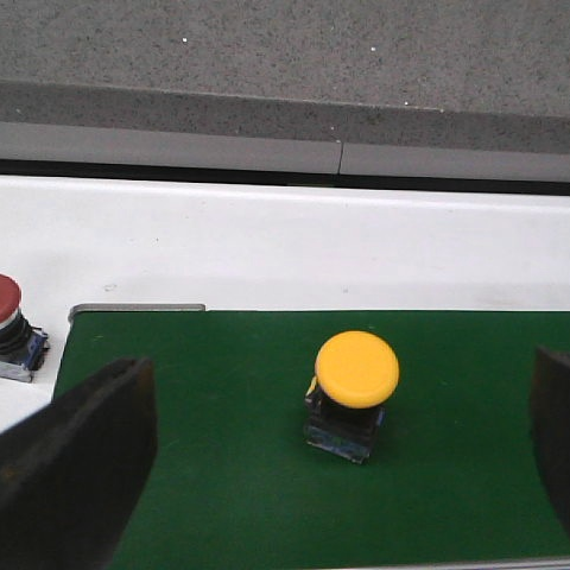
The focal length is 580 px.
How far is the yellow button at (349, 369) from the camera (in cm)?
27.3
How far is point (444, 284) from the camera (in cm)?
48.1
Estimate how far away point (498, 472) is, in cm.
31.7
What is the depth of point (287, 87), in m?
0.469
